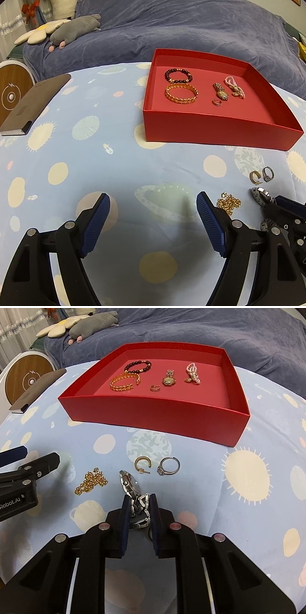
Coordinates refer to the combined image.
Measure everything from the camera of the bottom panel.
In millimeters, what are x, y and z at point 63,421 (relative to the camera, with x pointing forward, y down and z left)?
(208, -69, 151)

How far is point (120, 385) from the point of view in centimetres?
23.7

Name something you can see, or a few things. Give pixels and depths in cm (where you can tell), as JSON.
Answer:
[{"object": "watch", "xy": [132, 486], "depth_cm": 12.8}, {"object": "box", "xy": [158, 418], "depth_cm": 15.1}, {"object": "chain", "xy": [91, 483]}, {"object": "worktop", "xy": [257, 520], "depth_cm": 10.7}]

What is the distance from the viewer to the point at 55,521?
4.86 inches

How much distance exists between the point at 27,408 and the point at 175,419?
0.406 m

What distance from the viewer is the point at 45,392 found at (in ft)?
0.988

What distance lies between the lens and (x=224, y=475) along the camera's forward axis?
136 millimetres

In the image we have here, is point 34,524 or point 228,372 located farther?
point 228,372

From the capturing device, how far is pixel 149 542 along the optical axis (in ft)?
0.365

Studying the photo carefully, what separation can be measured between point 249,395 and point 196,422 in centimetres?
15.8

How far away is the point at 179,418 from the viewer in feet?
0.466

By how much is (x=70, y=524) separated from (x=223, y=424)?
18.4 cm

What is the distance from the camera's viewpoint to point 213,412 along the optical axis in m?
0.121

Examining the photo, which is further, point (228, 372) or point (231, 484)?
point (228, 372)

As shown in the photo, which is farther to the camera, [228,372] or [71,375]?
[71,375]

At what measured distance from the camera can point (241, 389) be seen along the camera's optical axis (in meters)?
0.130

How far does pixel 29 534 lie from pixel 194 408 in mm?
238

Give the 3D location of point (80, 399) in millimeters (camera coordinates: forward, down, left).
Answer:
(154, -78, 90)
